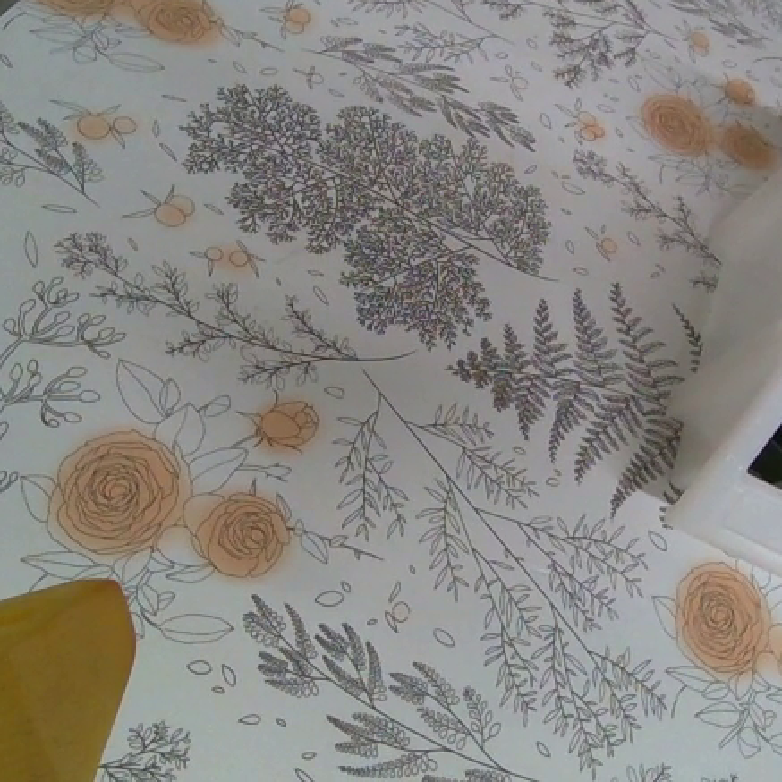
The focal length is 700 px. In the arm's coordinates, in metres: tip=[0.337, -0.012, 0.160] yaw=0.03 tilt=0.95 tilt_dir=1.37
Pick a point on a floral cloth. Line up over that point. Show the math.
Floral cloth: at (335, 192)
Going straight down, the gripper lands at: (336, 658)
Gap right in the picture ≈ -0.014 m
Gap up in the picture ≈ 0.175 m
Picture right, in the arm's axes = (cos(yaw), sin(yaw)) = (cos(0.03), sin(0.03)) = (1.000, 0.030)
Picture up, in the arm's axes = (-sin(yaw), cos(yaw)) = (-0.030, 1.000)
Move = gap right × picture right + gap up × picture up = -0.014 × (1.000, 0.030) + 0.175 × (-0.030, 1.000) = (-0.019, 0.175) m
New position = tip + move = (0.337, -0.012) + (-0.019, 0.175) = (0.318, 0.163) m
Length of the move = √((-0.019)² + 0.175²) = 0.176 m
Lined up already (within 0.02 m)? 0.176 ≥ 0.02, so no
